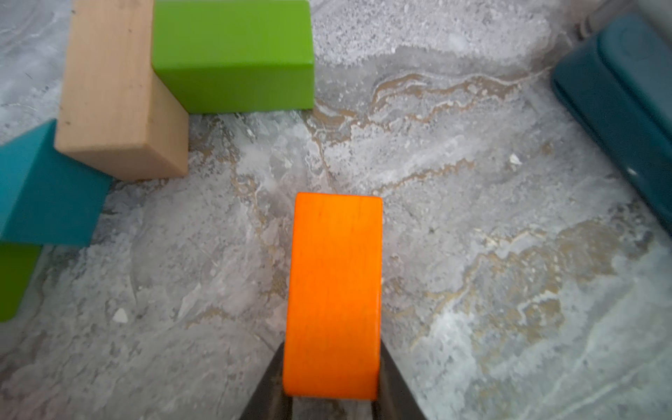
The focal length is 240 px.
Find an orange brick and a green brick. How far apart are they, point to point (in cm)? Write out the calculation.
Orange brick: pixel (334, 294), depth ≈ 7.7 cm
Green brick: pixel (232, 50), depth ≈ 8.7 cm
Offset across the image ≈ 9.0 cm
Depth offset = 8.7 − 7.7 = 1.0 cm
Distance = √(offset across the image² + depth offset²) = √(9.0² + 1.0²) = 9.1 cm
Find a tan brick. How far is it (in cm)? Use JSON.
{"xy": [112, 86], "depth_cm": 8.1}
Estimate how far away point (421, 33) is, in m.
0.133
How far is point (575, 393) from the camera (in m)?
0.107
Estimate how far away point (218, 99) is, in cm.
10.2
